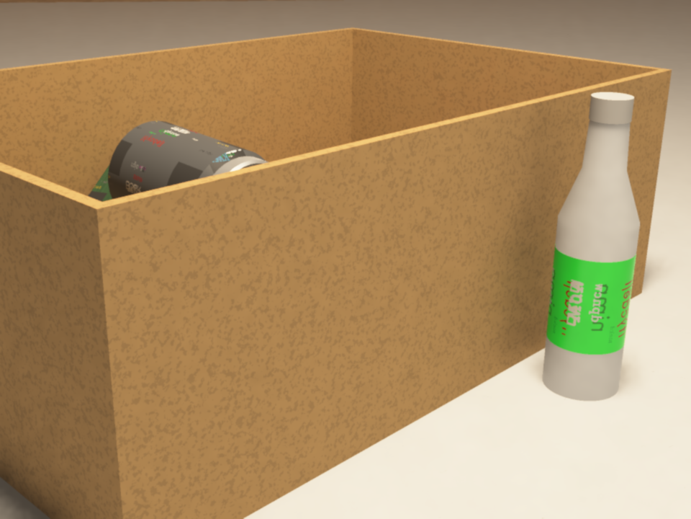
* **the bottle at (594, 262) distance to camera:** 69 cm
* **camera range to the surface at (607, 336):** 71 cm
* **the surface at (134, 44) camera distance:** 250 cm
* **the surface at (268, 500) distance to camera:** 60 cm
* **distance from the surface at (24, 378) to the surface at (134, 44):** 207 cm
